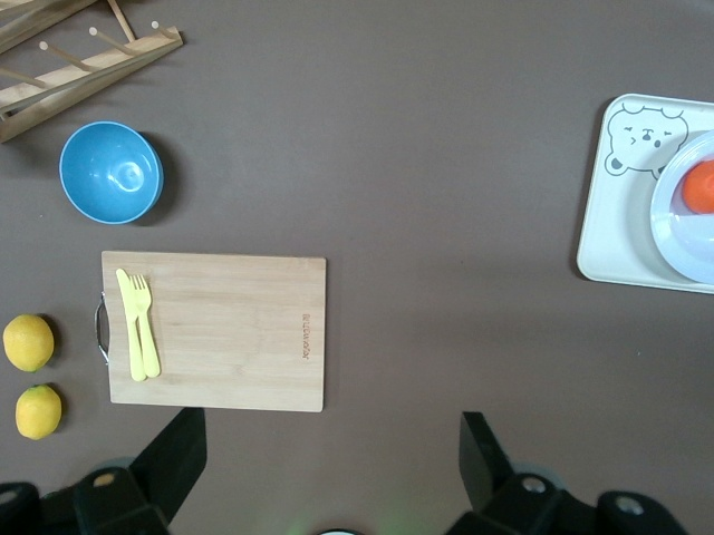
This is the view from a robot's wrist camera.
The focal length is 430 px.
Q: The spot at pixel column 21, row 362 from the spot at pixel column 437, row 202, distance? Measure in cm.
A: 64.9 centimetres
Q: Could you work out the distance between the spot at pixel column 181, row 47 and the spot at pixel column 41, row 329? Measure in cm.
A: 45.7 centimetres
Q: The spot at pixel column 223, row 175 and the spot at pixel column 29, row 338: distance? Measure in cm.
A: 36.7 centimetres
